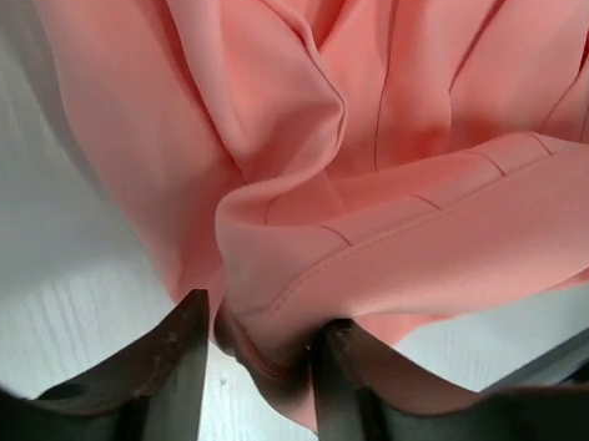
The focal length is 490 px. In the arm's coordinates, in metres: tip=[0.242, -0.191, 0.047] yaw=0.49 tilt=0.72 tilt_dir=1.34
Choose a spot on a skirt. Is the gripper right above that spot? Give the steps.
Skirt: at (383, 127)
Going straight down, the gripper lands at: (256, 294)
Error right in the image ≈ 0.071 m
Error up in the image ≈ 0.042 m
Image right, in the arm's axes = (cos(yaw), sin(yaw)) = (cos(0.49), sin(0.49)) = (0.882, 0.471)
Image up, in the arm's axes = (-sin(yaw), cos(yaw)) = (-0.471, 0.882)
Move = error right * image right + error up * image up = 0.071 * (0.882, 0.471) + 0.042 * (-0.471, 0.882) = (0.043, 0.070) m
New position = tip + move = (0.242, -0.191) + (0.043, 0.070) = (0.285, -0.121) m
Distance to move = sqrt(0.043^2 + 0.070^2) = 0.082 m
Lined up (within 0.02 m)? 0.082 >= 0.02, so no
